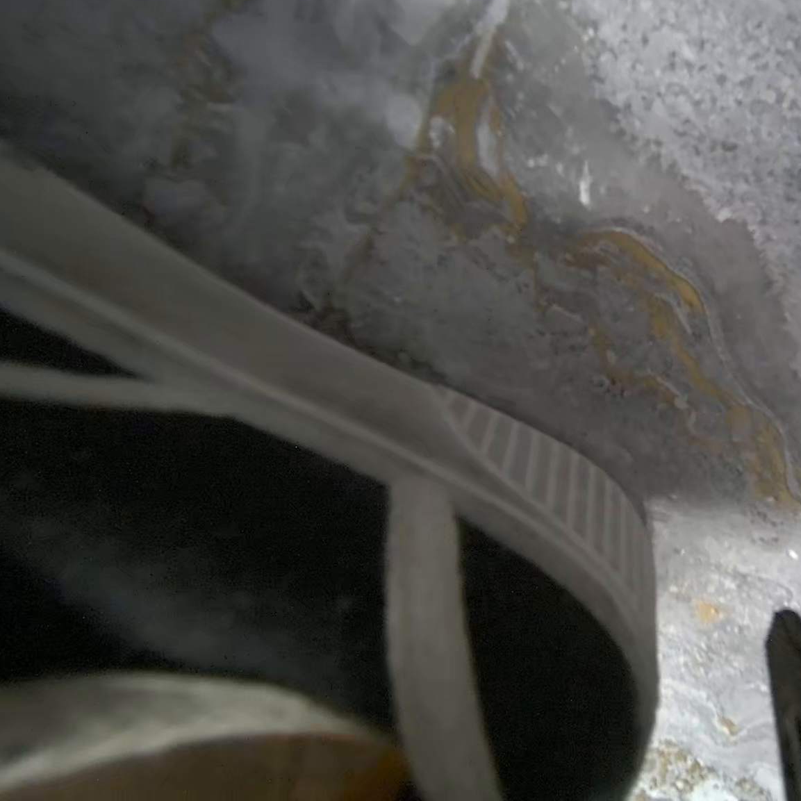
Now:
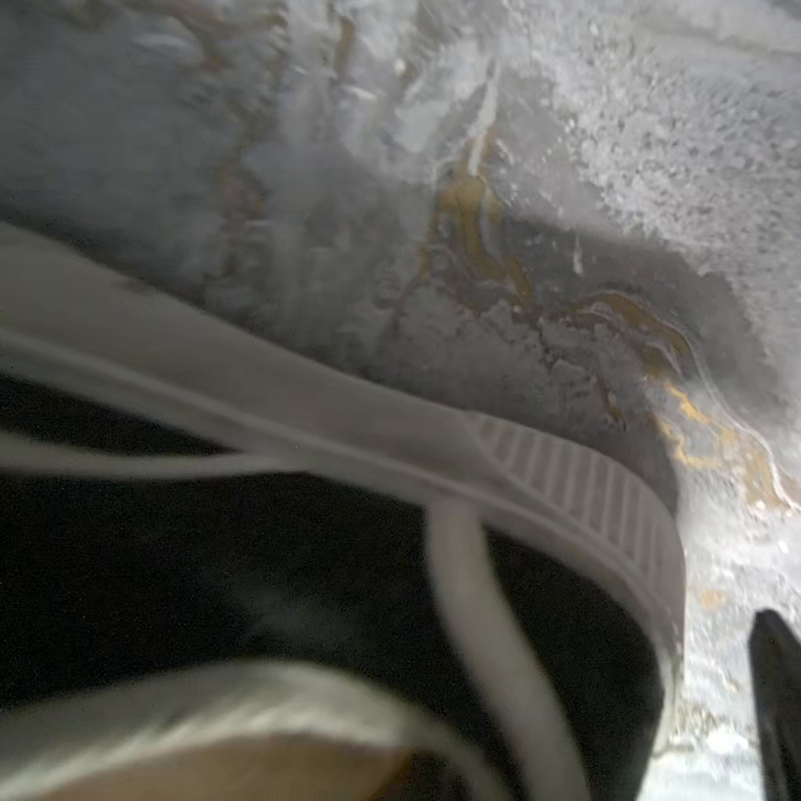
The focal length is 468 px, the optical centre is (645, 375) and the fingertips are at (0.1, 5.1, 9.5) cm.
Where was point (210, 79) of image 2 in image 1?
out of view
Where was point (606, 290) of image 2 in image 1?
[613, 227]
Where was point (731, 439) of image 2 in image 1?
[742, 418]
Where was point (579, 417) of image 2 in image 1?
[570, 376]
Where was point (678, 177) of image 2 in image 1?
[703, 106]
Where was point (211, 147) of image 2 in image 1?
[177, 12]
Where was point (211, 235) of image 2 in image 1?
[163, 115]
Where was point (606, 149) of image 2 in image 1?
[627, 65]
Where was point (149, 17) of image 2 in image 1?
out of view
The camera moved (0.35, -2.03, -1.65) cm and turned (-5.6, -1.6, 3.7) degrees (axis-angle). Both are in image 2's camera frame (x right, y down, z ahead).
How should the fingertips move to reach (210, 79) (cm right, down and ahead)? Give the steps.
Same point in image 1: out of view, so can't triangulate
Depth ≈ 9.6 cm
Right of the camera ≈ -9.0 cm
Down from the camera ≈ -5.7 cm
From the fingertips = (right, down, depth) - fingertips = (-9.0, -5.7, 9.6) - (0.1, 5.1, 9.5) = (-9.1, -10.8, 0.1) cm
Between the fingers? no
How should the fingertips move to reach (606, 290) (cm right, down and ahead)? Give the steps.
Same point in image 1: (613, 227)
Lens distortion: small
Corrected for the turn = (613, 227) rotated by (5.6, 1.6, -3.7) degrees = (614, 177)
Disparity in y = 177 - 290 = -113 px
Pixels from centre = 177 - 375 = -198 px
Depth = (focal length * move down - pixels from centre * move ahead) / disparity = (468 * (-2.03) - (-198) * (-1.65)) / (-113) = (-950.04 - 326.7) / (-113) = -1276.74 / (-113) = 11.3 cm
Right of the camera ≈ -1.0 cm
Down from the camera ≈ -1.9 cm
From the fingertips = (right, down, depth) - fingertips = (-1.0, -1.9, 11.3) - (0.1, 5.1, 9.5) = (-1.1, -7.0, 1.8) cm
Between the fingers? no
